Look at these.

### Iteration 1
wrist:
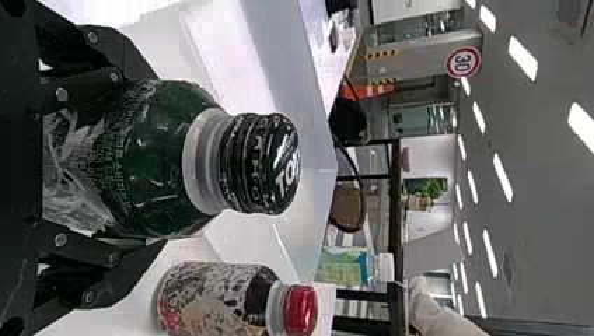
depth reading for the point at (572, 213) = 360 centimeters
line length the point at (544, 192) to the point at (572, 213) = 69 centimeters
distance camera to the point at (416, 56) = 749 centimeters

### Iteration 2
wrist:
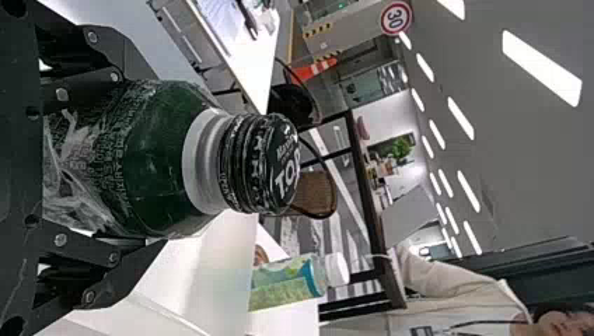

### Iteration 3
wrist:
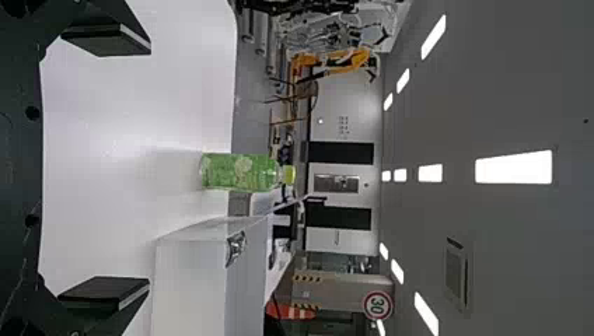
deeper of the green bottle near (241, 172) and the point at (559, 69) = The point at (559, 69)
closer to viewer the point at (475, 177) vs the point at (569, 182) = The point at (569, 182)
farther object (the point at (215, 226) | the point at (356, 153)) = The point at (356, 153)
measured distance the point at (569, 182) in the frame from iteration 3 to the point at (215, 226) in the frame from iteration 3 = 279 centimeters
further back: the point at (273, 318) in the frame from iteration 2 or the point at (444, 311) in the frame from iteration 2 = The point at (444, 311) in the frame from iteration 2
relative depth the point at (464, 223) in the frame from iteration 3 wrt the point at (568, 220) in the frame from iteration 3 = 164 centimeters
